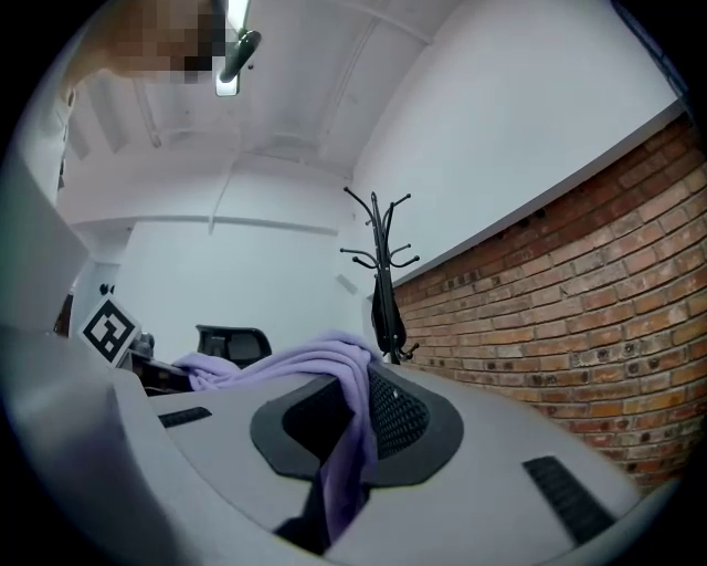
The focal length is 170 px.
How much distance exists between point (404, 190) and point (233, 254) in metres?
1.439

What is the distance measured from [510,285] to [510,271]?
0.057 metres

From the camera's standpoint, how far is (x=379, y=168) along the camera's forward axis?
1.312 metres

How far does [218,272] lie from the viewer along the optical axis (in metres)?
1.138

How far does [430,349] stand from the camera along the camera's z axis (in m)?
0.891

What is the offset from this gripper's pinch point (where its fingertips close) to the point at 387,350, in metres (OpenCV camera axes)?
(0.106, 0.190, 0.444)

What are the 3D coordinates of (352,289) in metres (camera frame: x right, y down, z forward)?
(-0.052, 0.069, 1.479)

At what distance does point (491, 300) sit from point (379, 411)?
74.9 cm

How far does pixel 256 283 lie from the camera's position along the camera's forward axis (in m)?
1.242

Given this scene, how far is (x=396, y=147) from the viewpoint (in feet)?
3.497

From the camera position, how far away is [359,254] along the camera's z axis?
152.7 cm

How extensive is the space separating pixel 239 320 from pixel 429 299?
1.369 m

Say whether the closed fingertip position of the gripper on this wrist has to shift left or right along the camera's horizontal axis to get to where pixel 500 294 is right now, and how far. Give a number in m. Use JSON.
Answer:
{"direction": "right", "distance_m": 0.586}

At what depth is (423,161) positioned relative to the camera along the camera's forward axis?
804 mm

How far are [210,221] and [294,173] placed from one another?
3.431 feet

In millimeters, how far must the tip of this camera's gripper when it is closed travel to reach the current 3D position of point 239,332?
640

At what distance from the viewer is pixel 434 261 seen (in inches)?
30.82

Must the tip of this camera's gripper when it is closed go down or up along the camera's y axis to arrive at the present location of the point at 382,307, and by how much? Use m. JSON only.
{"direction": "down", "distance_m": 0.043}

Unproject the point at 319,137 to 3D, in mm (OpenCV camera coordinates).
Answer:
(-443, -1634, 1517)

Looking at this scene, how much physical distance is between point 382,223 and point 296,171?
5.361 feet

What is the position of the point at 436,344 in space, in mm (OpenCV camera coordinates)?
(439, 354, 853)

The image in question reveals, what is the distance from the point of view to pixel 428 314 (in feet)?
3.082

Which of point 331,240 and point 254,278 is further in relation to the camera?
point 331,240

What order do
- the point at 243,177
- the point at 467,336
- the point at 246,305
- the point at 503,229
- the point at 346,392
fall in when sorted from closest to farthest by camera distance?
the point at 346,392, the point at 503,229, the point at 467,336, the point at 246,305, the point at 243,177

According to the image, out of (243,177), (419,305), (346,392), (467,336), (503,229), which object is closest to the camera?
(346,392)

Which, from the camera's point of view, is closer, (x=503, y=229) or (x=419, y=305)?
(x=503, y=229)

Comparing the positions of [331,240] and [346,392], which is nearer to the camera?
[346,392]
